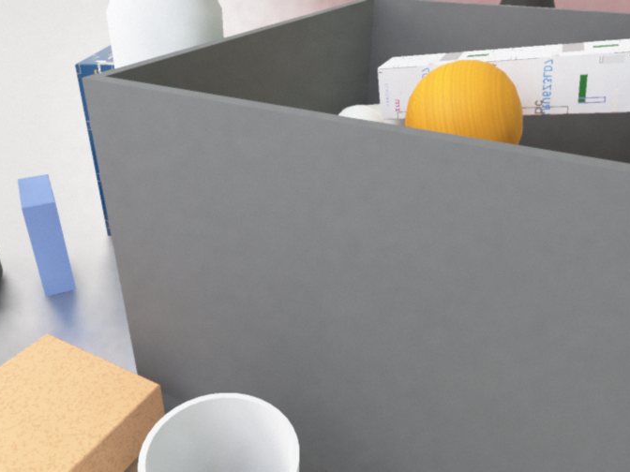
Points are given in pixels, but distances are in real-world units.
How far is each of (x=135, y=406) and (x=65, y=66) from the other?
1.142m

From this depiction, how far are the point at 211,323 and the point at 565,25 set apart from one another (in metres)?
0.429

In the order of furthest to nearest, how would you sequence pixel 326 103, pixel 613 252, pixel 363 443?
pixel 326 103 > pixel 363 443 > pixel 613 252

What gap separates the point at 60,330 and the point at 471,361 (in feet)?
1.115

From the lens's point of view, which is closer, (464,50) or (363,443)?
(363,443)

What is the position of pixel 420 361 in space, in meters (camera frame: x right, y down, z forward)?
(0.050, 0.060, 0.267)

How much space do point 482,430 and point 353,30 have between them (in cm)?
42.5

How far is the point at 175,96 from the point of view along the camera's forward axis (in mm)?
265

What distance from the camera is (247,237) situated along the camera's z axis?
28.4 centimetres

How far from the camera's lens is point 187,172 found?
0.931ft

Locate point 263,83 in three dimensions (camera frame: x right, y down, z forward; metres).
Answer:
(-0.041, -0.121, 0.437)

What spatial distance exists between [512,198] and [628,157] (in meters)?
0.411

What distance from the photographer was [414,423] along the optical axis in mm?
287

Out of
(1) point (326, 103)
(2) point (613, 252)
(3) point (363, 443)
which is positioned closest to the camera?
(2) point (613, 252)

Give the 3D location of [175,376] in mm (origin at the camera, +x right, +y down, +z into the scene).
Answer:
(-95, 96, 373)

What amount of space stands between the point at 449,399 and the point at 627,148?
39.7 cm

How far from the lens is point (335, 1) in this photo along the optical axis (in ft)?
7.382

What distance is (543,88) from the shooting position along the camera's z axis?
0.421 meters

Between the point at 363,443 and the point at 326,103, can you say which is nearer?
the point at 363,443

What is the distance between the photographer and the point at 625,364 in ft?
0.722

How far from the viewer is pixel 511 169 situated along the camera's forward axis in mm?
207

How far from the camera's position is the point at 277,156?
0.831 feet
